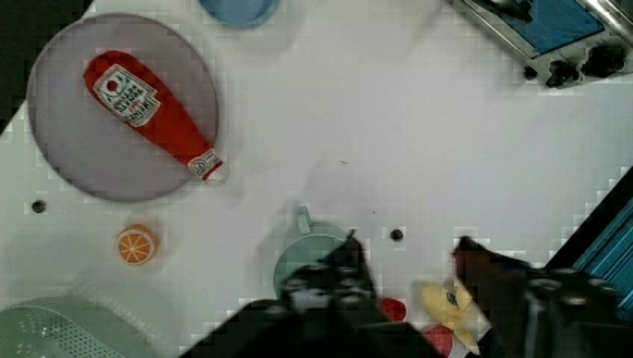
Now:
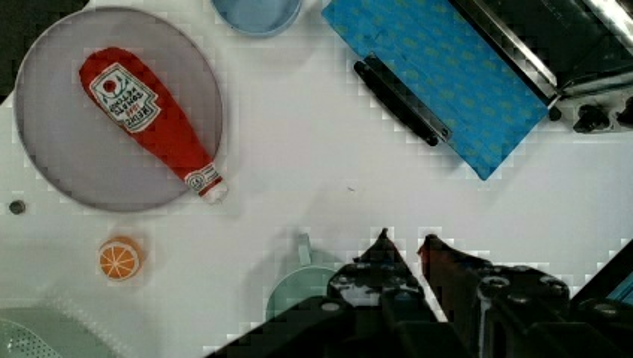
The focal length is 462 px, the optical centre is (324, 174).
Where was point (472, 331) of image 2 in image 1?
on the gripper
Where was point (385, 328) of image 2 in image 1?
on the gripper
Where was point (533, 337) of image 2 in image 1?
on the gripper
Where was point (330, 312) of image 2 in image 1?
on the gripper
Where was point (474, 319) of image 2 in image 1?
on the gripper
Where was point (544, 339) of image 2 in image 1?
on the gripper
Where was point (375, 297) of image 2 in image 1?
on the gripper
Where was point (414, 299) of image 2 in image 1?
on the gripper
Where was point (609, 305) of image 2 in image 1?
on the gripper
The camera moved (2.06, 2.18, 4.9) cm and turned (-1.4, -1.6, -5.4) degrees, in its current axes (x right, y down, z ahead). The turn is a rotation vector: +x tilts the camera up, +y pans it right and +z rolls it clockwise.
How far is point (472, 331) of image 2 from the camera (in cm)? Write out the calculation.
Match in image 1: it moves with the camera, so can't triangulate
Depth: about 11.8 cm
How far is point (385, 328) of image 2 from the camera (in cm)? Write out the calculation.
Match in image 1: it moves with the camera, so can't triangulate
Depth: about 10.0 cm
